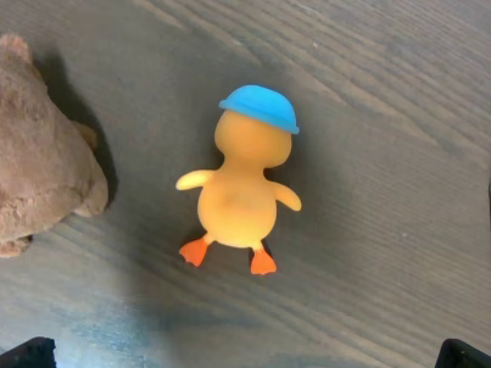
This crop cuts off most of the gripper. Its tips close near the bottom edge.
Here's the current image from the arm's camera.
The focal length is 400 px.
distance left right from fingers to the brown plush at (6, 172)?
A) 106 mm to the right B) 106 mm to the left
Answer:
B) 106 mm to the left
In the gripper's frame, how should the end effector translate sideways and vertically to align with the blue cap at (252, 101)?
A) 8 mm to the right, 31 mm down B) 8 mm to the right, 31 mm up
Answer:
B) 8 mm to the right, 31 mm up
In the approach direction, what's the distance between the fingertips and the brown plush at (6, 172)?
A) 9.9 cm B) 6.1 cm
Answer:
A) 9.9 cm
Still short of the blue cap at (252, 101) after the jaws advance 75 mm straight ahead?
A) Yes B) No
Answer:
A) Yes
